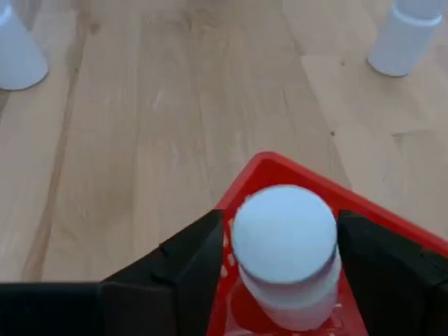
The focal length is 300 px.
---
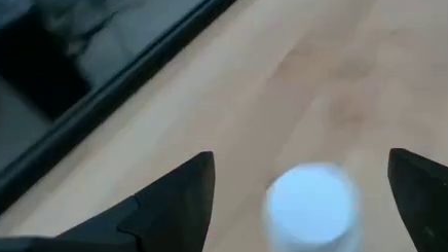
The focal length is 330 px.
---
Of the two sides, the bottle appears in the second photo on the right.
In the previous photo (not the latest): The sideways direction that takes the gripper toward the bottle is right.
